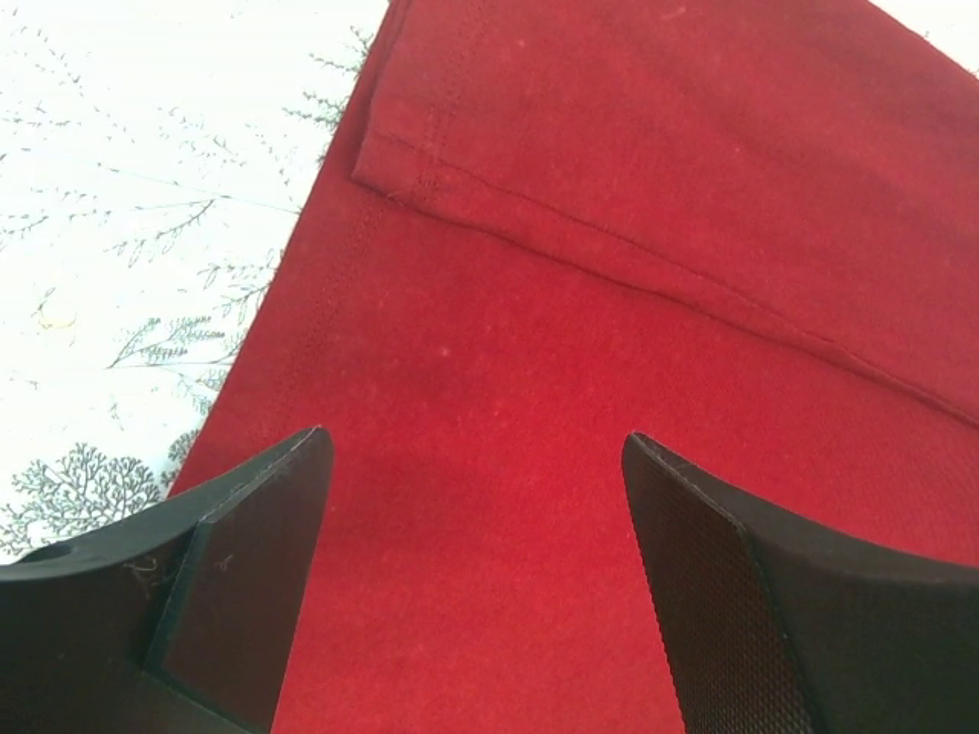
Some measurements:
- the red cloth located at (552,176) lateral displacement: 27 mm to the right.
- gripper advance to level with the red cloth located at (552,176): 108 mm.
